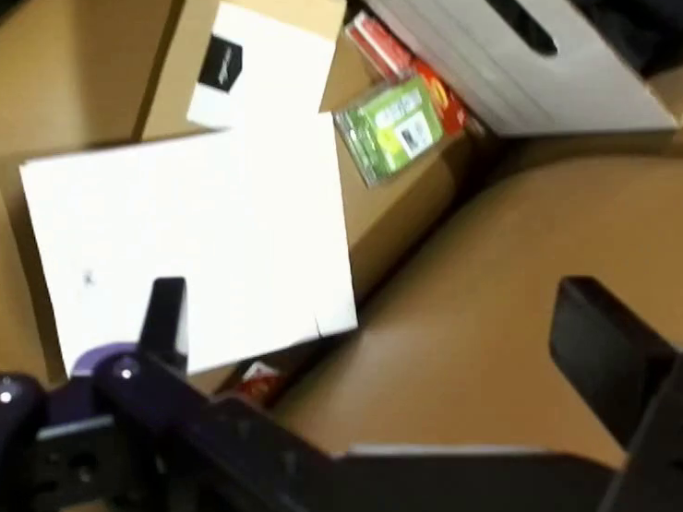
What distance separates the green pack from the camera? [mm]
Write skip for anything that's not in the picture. 753 mm
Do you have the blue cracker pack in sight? no
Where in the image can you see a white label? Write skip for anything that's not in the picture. <272, 66>
